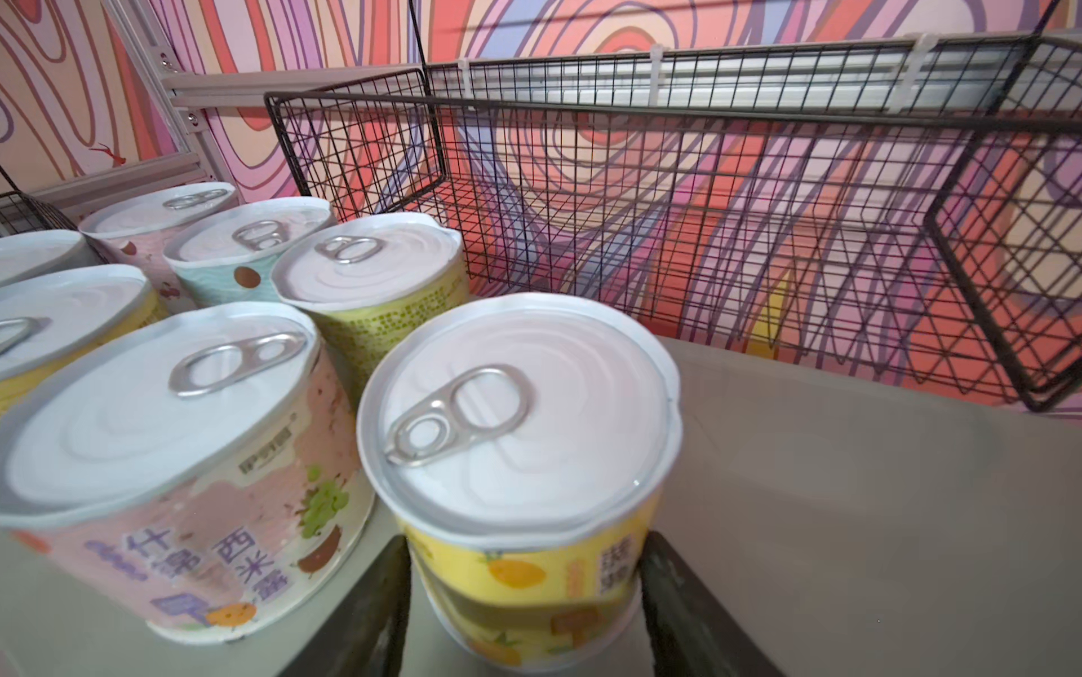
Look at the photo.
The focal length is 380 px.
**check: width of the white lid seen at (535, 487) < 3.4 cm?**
Nope

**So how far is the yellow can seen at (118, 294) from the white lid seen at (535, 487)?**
17.9 cm

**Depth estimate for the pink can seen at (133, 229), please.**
19.6 cm

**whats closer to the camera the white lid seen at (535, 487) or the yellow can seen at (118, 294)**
The white lid

